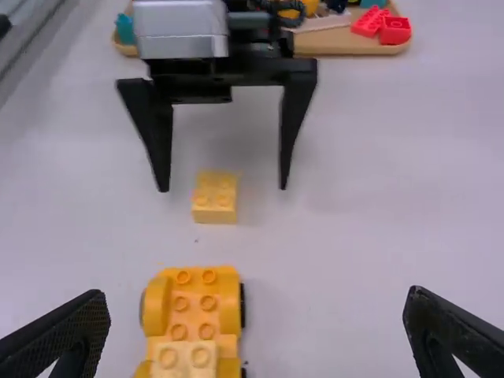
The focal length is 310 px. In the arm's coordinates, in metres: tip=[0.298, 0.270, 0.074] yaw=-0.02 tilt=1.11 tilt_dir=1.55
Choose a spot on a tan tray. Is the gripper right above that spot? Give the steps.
Tan tray: pixel (339, 44)
Going straight down, the gripper lands at: (255, 366)
Offset right in the picture ≈ 0.108 m
Offset up in the picture ≈ 0.357 m
Picture right, in the arm's axes = (cos(yaw), sin(yaw)) = (cos(-0.02), sin(-0.02)) = (1.000, -0.020)
Picture up, in the arm's axes = (-sin(yaw), cos(yaw)) = (0.020, 1.000)
Move = offset right × picture right + offset up × picture up = 0.108 × (1.000, -0.020) + 0.357 × (0.020, 1.000) = (0.115, 0.355) m
Goal = tip + move = (0.298, 0.270) + (0.115, 0.355) = (0.413, 0.625) m
Distance to move = √(0.115² + 0.355²) = 0.373 m
Lined up (within 0.02 m)? 0.373 ≥ 0.02, so no
